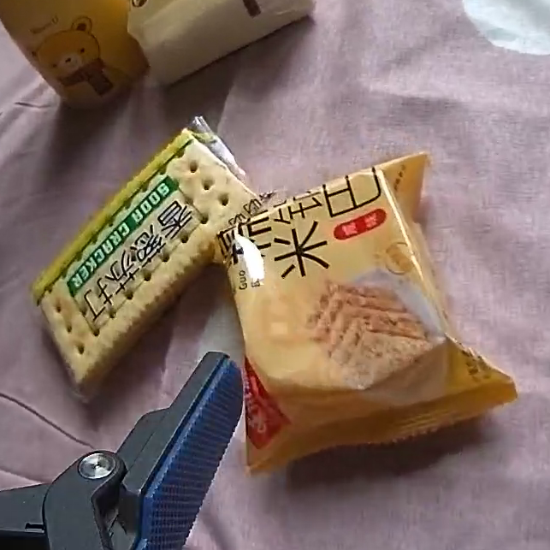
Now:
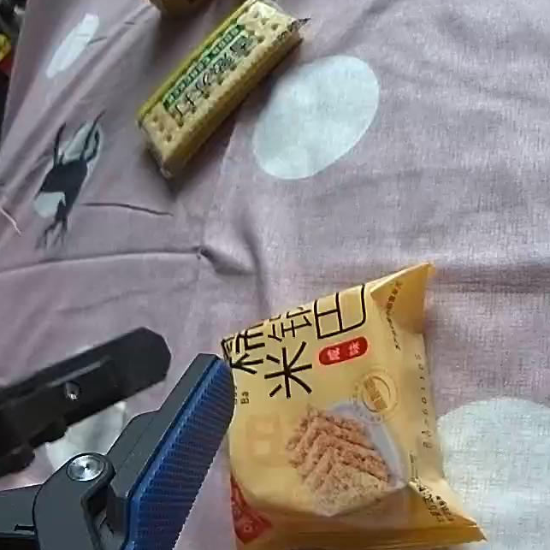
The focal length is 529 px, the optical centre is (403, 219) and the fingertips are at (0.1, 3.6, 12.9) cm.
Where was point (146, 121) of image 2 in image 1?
[46, 304]
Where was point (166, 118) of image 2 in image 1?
[73, 311]
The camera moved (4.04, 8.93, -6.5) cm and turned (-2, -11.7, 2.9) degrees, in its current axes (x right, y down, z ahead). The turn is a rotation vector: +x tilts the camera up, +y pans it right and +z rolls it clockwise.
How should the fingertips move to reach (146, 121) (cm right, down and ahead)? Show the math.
Match in image 1: (46, 304)
Lens distortion: too large to triangulate
Estimated depth ≈ 26.9 cm
Right of the camera ≈ -14.5 cm
Down from the camera ≈ -5.5 cm
From the fingertips = (right, down, depth) - fingertips = (-14.5, -5.5, 26.9) - (0.1, 3.6, 12.9) = (-14.6, -9.1, 14.0) cm
Between the fingers? no
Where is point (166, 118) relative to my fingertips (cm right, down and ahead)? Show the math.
Match in image 1: (73, 311)
Lens distortion: too large to triangulate
Estimated depth ≈ 26.2 cm
Right of the camera ≈ -12.9 cm
Down from the camera ≈ -5.5 cm
From the fingertips = (right, down, depth) - fingertips = (-12.9, -5.5, 26.2) - (0.1, 3.6, 12.9) = (-13.0, -9.1, 13.3) cm
Between the fingers? no
